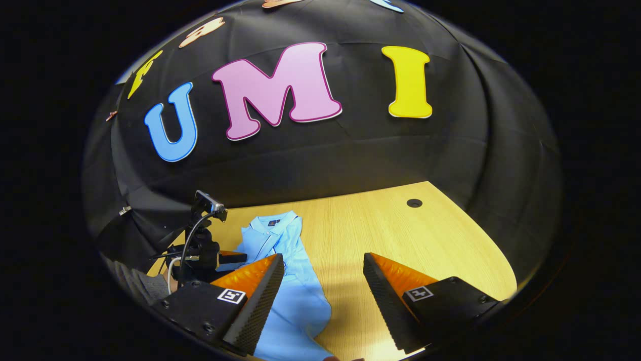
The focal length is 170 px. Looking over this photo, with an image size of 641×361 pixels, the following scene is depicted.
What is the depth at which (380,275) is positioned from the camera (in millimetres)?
94

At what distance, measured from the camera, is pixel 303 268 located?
296 millimetres

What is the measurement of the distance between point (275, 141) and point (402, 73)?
1.531 feet

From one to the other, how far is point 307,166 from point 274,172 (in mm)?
114

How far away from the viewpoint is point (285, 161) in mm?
508

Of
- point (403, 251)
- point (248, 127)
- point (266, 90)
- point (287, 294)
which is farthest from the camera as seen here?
point (248, 127)

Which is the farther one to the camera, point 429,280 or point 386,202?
point 386,202

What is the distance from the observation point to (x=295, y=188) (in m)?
0.583

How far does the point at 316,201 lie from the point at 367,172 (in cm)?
21.6

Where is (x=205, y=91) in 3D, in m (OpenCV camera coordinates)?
(-0.367, -0.327, 0.345)

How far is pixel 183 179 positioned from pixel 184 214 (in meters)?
0.249

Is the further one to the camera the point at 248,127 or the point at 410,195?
the point at 410,195

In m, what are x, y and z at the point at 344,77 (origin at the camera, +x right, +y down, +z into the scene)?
(0.066, -0.326, 0.368)

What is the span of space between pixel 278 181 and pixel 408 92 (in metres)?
0.550

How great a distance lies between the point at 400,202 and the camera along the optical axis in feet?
1.529

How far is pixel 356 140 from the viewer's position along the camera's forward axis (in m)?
0.476

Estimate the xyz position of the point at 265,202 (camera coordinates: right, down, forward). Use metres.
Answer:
(-0.219, 0.098, 0.622)

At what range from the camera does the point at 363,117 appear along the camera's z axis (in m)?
0.435

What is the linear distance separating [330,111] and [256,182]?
1.212 ft

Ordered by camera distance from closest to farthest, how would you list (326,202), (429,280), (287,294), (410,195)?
(429,280) → (287,294) → (410,195) → (326,202)

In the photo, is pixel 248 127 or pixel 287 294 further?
pixel 248 127

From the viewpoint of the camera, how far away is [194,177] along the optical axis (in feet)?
1.705

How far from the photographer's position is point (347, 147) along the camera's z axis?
0.488m
